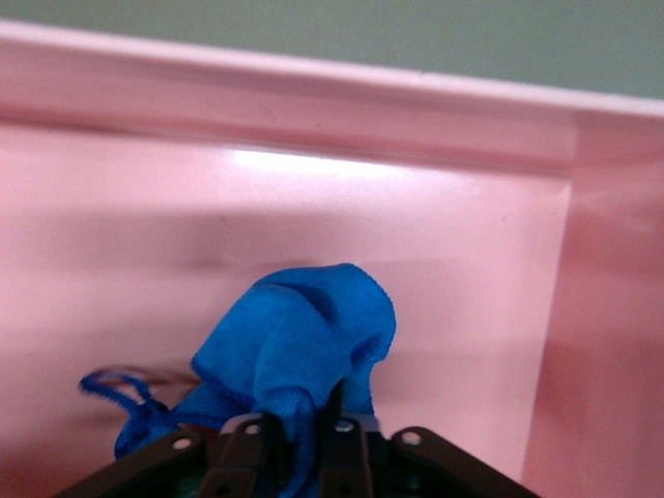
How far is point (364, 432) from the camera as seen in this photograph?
116 millimetres

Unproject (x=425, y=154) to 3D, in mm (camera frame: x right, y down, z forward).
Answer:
(46, -48, 200)

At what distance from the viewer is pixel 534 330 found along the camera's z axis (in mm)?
233

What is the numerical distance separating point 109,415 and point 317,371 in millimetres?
151

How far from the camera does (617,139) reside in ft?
0.47

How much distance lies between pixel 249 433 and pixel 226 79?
0.335 ft

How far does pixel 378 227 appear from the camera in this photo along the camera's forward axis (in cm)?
21.5

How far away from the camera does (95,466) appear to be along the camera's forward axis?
223 mm

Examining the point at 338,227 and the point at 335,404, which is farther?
the point at 338,227

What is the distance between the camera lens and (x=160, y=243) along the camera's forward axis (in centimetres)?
20.5

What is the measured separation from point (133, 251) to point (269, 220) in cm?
7.1

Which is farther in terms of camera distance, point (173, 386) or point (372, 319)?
point (173, 386)

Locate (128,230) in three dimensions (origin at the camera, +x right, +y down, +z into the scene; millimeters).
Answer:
(-105, -10, 203)

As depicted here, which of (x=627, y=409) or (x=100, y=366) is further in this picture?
(x=100, y=366)

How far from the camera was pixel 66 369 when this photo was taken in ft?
0.70

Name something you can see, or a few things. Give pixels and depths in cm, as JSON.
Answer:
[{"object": "wad", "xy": [296, 352], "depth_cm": 14.3}]

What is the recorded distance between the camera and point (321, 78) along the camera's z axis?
0.355ft

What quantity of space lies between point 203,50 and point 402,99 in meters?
0.06
